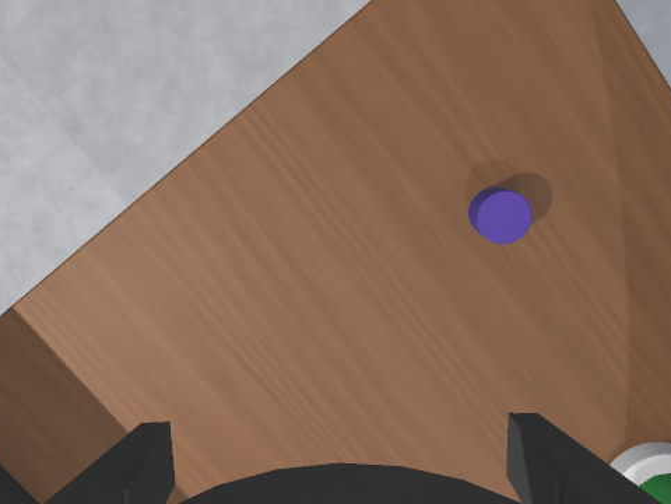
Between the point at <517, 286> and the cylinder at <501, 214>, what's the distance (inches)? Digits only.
3.0
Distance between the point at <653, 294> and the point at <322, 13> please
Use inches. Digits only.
35.6
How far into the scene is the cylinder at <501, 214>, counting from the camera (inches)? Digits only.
14.7
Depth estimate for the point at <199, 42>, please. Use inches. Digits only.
42.9
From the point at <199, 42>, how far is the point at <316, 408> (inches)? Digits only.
36.6
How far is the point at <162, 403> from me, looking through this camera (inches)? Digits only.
17.7
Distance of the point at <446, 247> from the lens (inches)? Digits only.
16.1
